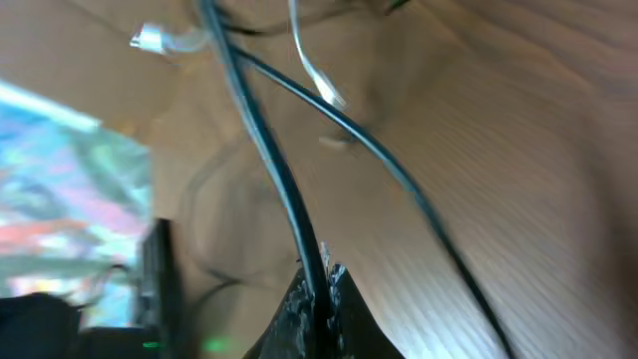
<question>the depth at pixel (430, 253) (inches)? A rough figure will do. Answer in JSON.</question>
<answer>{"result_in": 8}</answer>
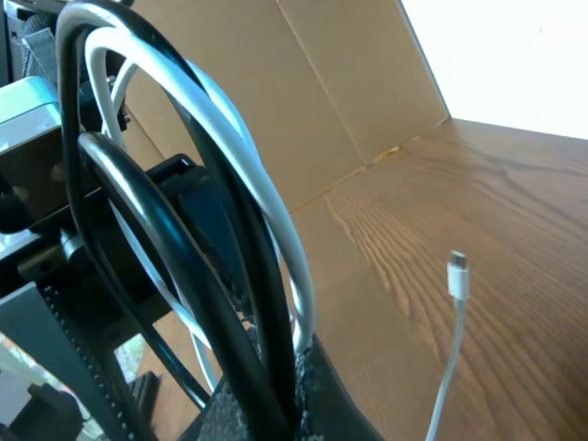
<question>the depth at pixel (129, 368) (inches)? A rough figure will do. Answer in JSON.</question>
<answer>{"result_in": 40}</answer>
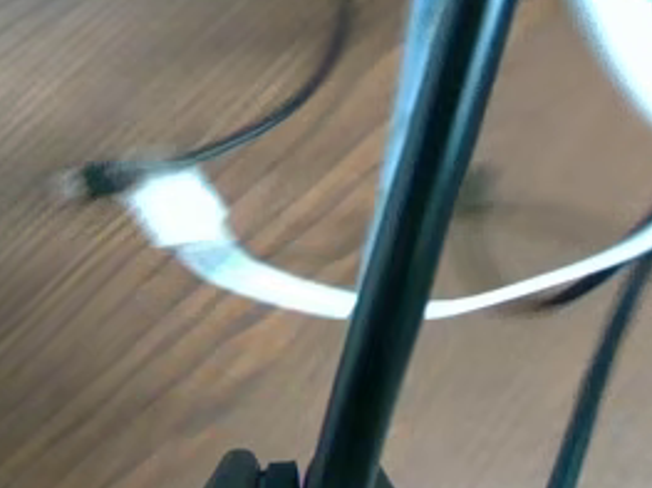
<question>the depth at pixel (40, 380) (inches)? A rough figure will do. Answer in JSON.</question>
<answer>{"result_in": 12}</answer>
